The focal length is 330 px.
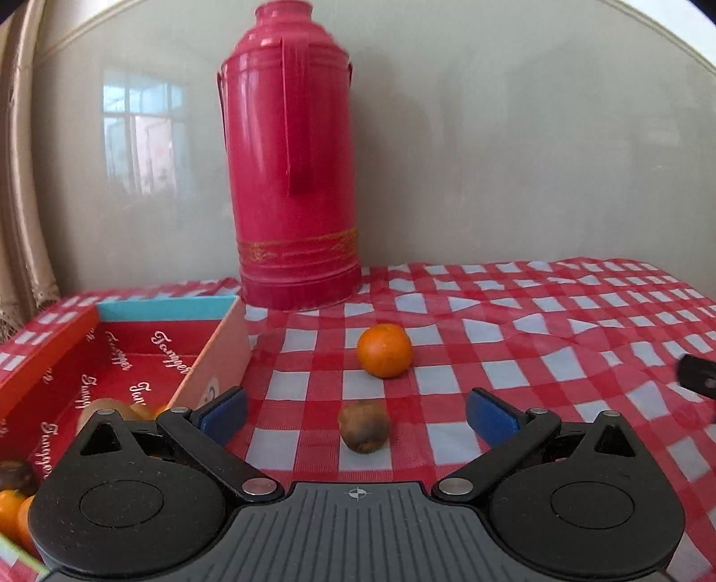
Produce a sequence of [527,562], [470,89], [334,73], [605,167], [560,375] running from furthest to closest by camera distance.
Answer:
[605,167], [470,89], [334,73], [560,375], [527,562]

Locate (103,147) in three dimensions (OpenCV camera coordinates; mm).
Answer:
(-436, -276, 393)

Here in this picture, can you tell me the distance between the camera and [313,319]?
32.8cm

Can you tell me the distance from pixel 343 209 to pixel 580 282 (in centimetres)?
33.1

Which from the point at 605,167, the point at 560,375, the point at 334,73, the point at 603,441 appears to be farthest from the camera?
the point at 605,167

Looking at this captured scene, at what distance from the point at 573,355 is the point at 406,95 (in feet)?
1.26

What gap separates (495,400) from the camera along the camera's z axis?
11.6 cm

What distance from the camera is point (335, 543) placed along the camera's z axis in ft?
0.15

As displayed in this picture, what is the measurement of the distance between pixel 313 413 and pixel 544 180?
47.5cm

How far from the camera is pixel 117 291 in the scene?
44.3 centimetres

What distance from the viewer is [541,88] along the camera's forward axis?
0.37 metres

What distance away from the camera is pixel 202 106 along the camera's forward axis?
386mm

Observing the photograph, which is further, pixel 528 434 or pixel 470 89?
pixel 470 89

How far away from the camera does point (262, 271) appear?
34.2cm

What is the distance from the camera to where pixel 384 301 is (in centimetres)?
35.7

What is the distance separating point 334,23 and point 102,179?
454 millimetres

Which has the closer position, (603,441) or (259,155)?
(603,441)

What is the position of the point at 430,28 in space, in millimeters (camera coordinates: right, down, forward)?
(103, -400, 342)

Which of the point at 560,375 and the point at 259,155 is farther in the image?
the point at 259,155

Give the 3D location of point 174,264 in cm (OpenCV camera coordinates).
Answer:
(-30.2, -7.3, 48.6)

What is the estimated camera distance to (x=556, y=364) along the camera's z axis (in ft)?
0.78

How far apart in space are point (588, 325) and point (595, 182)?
331 millimetres

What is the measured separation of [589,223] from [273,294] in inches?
20.43
